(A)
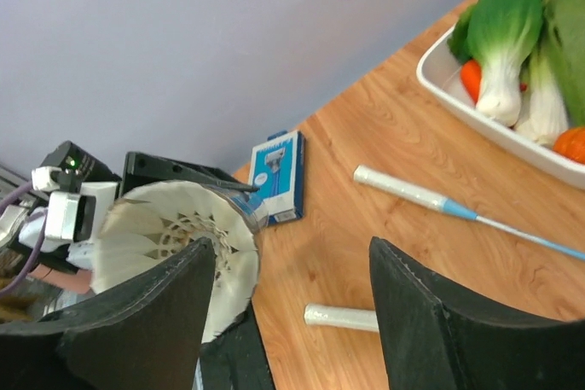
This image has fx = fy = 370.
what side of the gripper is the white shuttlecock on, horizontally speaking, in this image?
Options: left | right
left
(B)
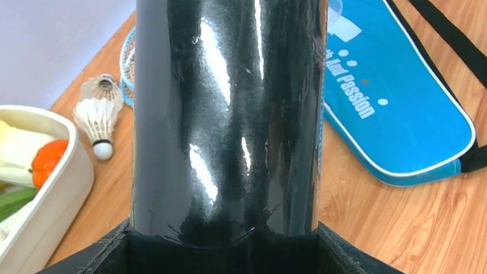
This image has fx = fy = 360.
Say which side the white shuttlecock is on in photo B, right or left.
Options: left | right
left
